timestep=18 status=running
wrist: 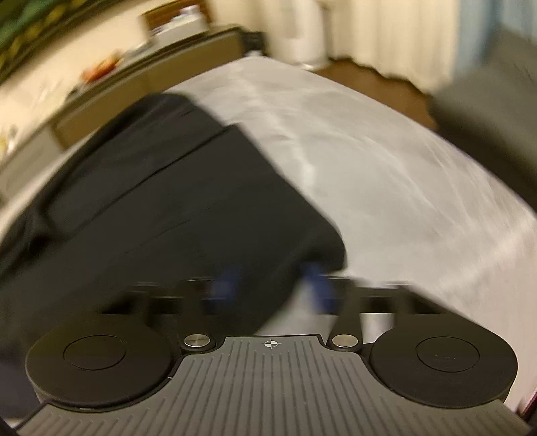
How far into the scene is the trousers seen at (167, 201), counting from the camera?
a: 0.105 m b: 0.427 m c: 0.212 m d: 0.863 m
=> c
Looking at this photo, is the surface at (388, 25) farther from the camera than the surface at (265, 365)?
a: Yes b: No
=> a
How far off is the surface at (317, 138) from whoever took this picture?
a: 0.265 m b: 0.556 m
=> a
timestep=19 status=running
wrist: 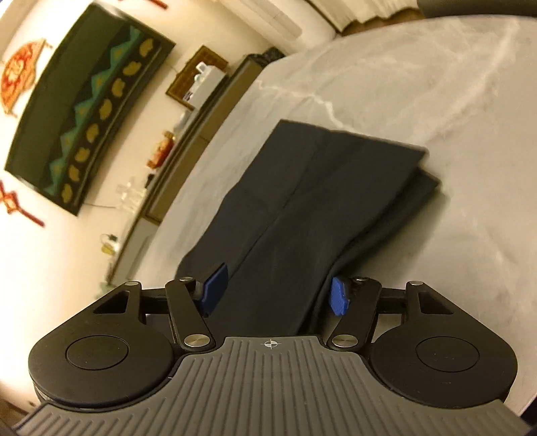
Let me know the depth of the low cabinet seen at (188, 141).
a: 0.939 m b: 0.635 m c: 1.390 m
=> c
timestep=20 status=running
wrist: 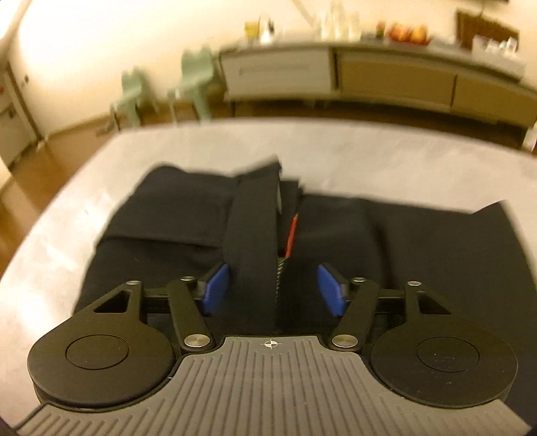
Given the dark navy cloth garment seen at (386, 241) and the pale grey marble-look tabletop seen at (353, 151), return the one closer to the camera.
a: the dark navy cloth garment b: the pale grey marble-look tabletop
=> a
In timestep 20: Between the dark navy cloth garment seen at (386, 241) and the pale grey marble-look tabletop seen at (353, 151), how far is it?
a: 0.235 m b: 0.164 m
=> b
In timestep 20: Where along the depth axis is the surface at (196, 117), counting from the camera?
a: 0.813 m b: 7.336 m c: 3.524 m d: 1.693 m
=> d
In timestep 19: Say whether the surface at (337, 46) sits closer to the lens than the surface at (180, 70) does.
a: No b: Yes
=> b
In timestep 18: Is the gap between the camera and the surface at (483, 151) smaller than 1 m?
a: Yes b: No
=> a
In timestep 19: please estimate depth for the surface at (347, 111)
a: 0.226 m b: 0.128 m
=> a
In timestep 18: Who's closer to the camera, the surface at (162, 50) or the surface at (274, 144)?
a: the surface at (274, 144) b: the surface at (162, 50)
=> a
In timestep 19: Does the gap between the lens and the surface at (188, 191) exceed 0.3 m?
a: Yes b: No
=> a
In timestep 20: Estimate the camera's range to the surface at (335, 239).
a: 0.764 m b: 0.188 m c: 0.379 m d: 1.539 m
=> b
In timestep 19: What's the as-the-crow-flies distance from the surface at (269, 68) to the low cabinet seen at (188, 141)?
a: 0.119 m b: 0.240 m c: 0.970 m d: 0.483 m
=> c
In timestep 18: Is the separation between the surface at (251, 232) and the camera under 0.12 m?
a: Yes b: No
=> b
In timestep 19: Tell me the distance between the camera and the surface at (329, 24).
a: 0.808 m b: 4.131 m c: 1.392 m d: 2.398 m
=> c
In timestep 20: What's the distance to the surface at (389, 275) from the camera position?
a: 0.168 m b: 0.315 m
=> a
